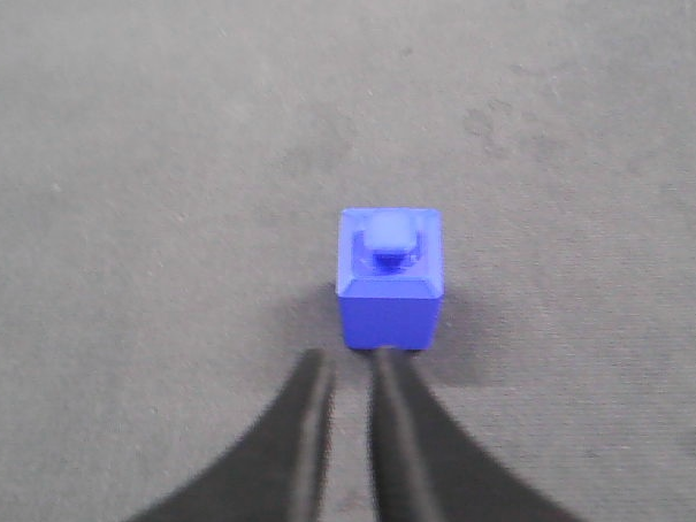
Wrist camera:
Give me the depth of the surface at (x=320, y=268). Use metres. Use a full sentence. The camera sees the surface at (x=320, y=268) at a depth of 0.329 m.
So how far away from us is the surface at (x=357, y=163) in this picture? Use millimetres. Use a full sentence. The estimated depth of the surface at (x=357, y=163) from the camera is 364 mm.
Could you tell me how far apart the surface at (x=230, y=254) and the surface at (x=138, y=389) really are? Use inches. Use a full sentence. In the real scene, the surface at (x=230, y=254) and the surface at (x=138, y=389) are separated by 3.5 in, point to point.
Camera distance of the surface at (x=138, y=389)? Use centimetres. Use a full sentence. From where the picture was taken, the surface at (x=138, y=389) is about 29.9 cm away.
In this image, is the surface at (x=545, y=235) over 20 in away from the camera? No
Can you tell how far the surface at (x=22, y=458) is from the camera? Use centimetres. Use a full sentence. The camera is separated from the surface at (x=22, y=458) by 28.5 cm.
